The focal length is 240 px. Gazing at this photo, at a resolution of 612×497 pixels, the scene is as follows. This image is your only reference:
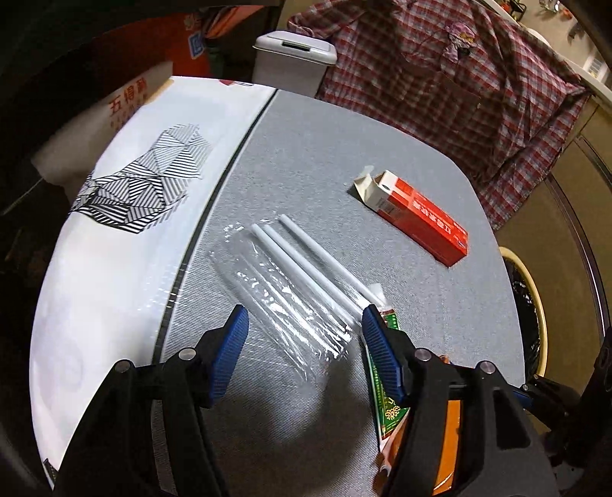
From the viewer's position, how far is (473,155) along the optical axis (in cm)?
57.7

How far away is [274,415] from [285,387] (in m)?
0.02

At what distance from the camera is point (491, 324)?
183mm

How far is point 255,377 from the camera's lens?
0.11 metres

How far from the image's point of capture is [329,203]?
18.8 centimetres

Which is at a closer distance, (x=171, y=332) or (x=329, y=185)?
(x=171, y=332)

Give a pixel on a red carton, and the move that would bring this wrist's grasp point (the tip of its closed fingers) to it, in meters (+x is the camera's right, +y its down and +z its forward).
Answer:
(417, 218), offset (0.093, -0.060, 0.050)

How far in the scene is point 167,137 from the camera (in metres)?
0.17

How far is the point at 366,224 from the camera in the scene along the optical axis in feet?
0.62

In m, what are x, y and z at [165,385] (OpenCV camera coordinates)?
(-0.044, 0.043, 0.055)

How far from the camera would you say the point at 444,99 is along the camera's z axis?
0.53m

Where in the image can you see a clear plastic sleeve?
[283,302]

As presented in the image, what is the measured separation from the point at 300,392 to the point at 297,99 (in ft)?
1.05

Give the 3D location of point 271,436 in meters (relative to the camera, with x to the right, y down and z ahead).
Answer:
(-0.018, 0.099, 0.095)

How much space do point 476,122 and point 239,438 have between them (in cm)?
84.0

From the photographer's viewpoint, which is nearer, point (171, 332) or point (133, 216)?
point (171, 332)

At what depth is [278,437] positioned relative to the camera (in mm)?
95

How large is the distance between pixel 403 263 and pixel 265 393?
141mm

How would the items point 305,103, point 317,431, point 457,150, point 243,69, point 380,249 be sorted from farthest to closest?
1. point 457,150
2. point 243,69
3. point 305,103
4. point 380,249
5. point 317,431

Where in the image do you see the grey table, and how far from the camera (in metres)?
(344,153), 0.232 metres
